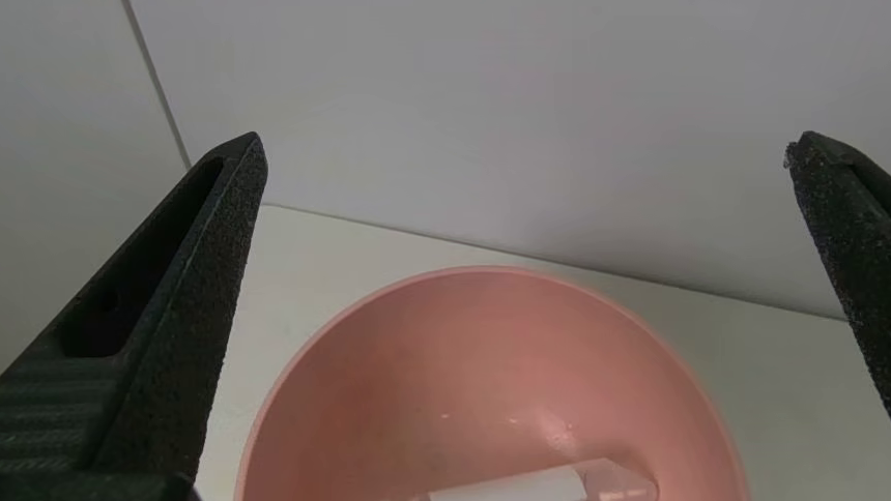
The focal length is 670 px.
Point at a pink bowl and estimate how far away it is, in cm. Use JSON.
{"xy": [486, 375], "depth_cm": 26.7}
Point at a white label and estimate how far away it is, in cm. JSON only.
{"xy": [546, 489], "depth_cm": 22.9}
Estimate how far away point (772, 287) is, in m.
0.326
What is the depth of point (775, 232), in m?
0.299
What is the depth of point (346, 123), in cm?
30.6
